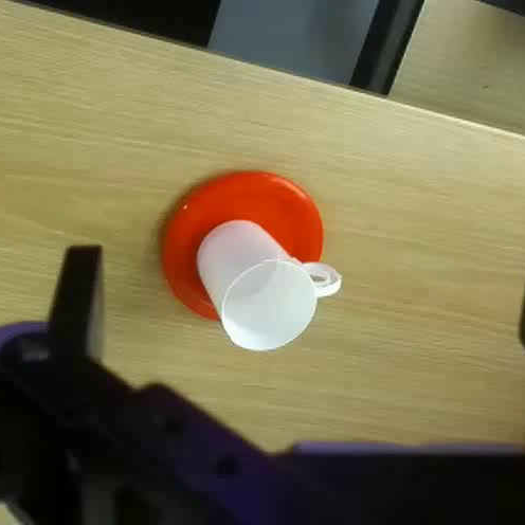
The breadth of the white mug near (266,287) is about 3.9 in.
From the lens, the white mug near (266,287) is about 21.8 in away.
